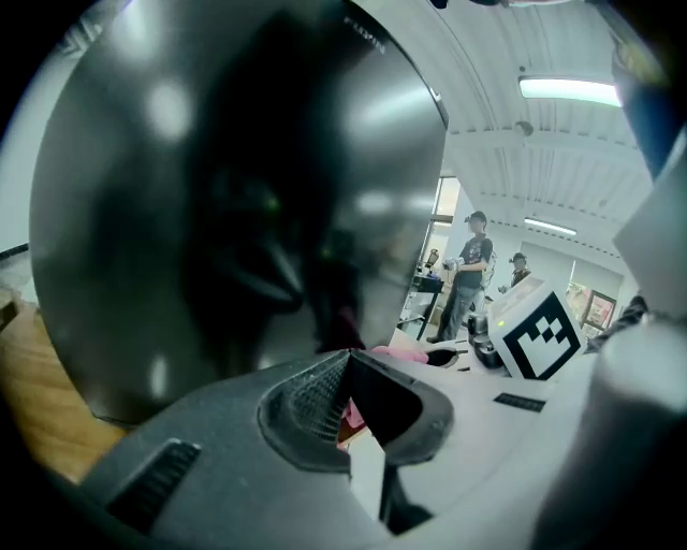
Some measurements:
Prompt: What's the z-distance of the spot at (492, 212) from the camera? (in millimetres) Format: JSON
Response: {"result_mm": 3159}

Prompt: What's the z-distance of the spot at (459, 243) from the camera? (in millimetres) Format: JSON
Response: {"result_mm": 4410}

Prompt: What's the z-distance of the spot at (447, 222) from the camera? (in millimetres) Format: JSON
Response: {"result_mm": 5113}

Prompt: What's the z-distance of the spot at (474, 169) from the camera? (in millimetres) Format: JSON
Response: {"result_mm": 2165}

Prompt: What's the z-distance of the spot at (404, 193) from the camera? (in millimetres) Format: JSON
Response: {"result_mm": 182}

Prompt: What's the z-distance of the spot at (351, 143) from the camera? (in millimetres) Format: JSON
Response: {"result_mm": 121}

